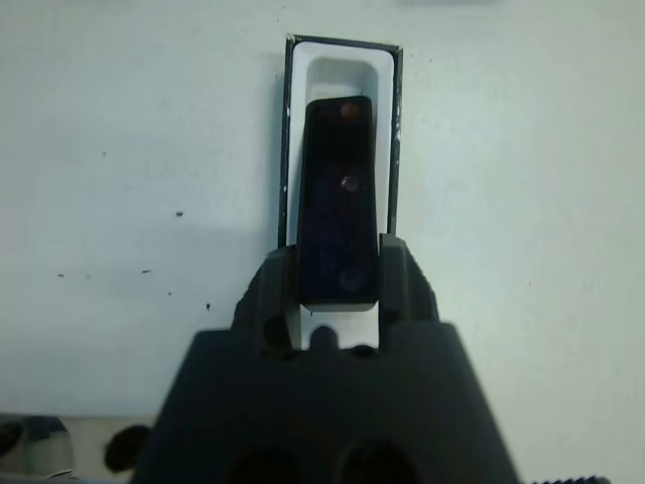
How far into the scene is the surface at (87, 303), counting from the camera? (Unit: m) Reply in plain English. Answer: The range from the camera to the surface at (87, 303) is 0.132 m.
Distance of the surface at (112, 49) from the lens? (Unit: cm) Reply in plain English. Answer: The distance between the lens and the surface at (112, 49) is 13.3 cm.
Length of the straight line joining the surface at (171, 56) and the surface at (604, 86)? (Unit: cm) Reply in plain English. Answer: The vector from the surface at (171, 56) to the surface at (604, 86) has a length of 23.6 cm.
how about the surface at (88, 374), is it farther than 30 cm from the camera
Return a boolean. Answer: false
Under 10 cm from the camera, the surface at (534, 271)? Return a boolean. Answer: false
